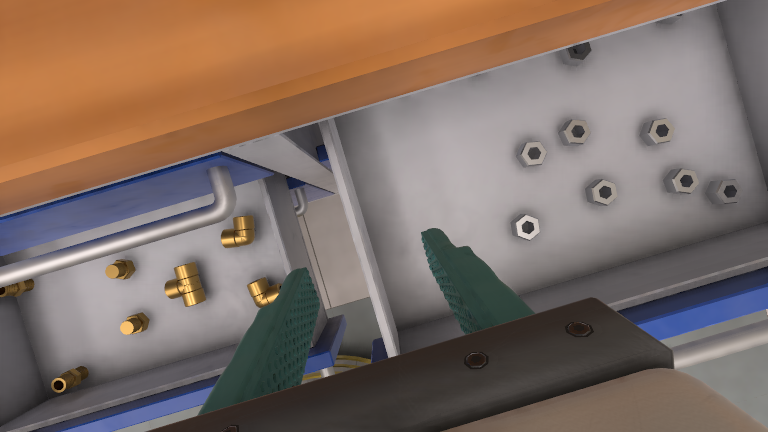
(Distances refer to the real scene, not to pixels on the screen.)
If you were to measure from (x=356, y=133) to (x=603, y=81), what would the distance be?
259 mm

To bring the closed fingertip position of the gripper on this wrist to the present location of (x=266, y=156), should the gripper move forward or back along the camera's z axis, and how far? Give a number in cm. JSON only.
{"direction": "forward", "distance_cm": 9.7}

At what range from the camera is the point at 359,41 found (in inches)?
4.84

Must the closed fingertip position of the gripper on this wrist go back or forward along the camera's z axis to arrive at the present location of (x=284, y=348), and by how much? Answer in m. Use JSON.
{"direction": "back", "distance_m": 0.065}

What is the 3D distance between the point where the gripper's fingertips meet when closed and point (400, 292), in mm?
167

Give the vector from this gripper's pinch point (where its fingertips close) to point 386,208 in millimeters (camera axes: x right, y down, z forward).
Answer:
(11, -37, 156)

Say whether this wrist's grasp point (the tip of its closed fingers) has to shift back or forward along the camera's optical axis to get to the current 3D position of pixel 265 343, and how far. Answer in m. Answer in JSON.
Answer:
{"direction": "back", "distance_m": 0.069}

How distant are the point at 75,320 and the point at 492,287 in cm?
62.0

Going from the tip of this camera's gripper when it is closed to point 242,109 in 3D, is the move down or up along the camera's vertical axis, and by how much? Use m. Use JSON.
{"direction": "up", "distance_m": 0.070}

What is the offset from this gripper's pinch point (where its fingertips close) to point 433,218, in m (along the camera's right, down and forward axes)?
(0.059, -0.027, 0.156)

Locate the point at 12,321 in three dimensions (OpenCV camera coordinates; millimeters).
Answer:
(-520, 148, 461)

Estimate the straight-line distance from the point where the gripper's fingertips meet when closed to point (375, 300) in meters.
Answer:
0.088

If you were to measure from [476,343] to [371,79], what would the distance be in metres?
0.108

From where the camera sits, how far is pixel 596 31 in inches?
6.15

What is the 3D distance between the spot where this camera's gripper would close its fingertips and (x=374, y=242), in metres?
0.156

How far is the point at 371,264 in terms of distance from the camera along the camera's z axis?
0.268 metres

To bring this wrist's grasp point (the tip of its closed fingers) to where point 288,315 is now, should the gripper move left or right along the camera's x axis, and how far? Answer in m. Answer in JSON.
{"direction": "left", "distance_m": 0.031}

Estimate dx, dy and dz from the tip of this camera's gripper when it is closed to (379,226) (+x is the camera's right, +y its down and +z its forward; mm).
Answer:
(3, -18, 156)

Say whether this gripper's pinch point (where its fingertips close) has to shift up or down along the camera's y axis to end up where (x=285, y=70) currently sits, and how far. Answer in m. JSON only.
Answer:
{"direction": "up", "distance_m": 0.084}

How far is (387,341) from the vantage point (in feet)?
0.862
